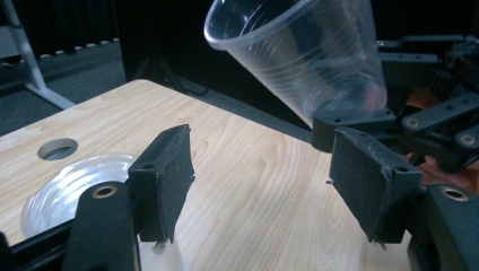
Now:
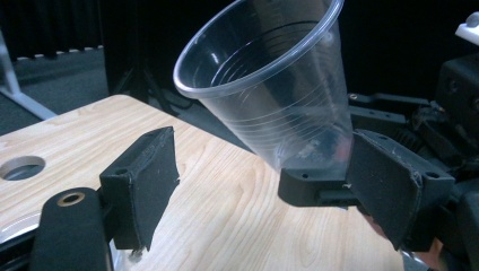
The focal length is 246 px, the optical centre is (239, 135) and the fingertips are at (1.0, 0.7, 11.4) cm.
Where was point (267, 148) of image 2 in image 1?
[295, 96]
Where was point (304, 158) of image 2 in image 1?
[334, 105]
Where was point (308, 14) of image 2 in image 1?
out of view
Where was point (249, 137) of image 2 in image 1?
[277, 85]
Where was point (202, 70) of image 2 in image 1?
[231, 25]
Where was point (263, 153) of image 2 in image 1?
[292, 101]
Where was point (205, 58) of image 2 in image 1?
[232, 14]
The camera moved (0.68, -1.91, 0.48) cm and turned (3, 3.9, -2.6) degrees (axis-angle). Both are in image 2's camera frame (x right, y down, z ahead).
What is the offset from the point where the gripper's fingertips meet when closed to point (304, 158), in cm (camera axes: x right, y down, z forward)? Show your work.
Match in image 1: (334, 105)
Lens distortion: small
With the camera's turn undone = (334, 105) rotated by (-3, -3.9, 2.6) degrees = (316, 122)
Parallax in y = 122 − 158 = -36 px
Pixels from centre = 122 − 135 = -13 px
Depth = (focal length × move down − pixels from centre × move ahead) / parallax = (246 × (-1.91) − (-13) × 0.48) / (-36) = (-469.86 − (-6.24)) / (-36) = -463.62 / (-36) = 12.9 cm
Right of the camera = (x − centre x) × depth / focal length = (304 − 239) × 12.9 / 246 = 3.4 cm
Down from the camera = (y − centre y) × depth / focal length = (158 − 135) × 12.9 / 246 = 1.2 cm
Offset = (right, down, depth) − fingertips = (3.4, 1.2, 12.9) − (1.0, 0.7, 11.4) = (2.4, 0.5, 1.5) cm
Would the fingertips close on that exact spot? maybe
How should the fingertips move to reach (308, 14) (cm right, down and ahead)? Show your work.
Match in image 1: out of view, so can't triangulate
Estimated depth ≈ 10.9 cm
Right of the camera = (x − centre x) × depth / focal length = (308 − 239) × 10.9 / 246 = 3.1 cm
Down from the camera = (y − centre y) × depth / focal length = (14 − 135) × 10.9 / 246 = -5.4 cm
Offset = (right, down, depth) − fingertips = (3.1, -5.4, 10.9) − (1.0, 0.7, 11.4) = (2.1, -6.1, -0.5) cm
Would the fingertips close on that exact spot? no
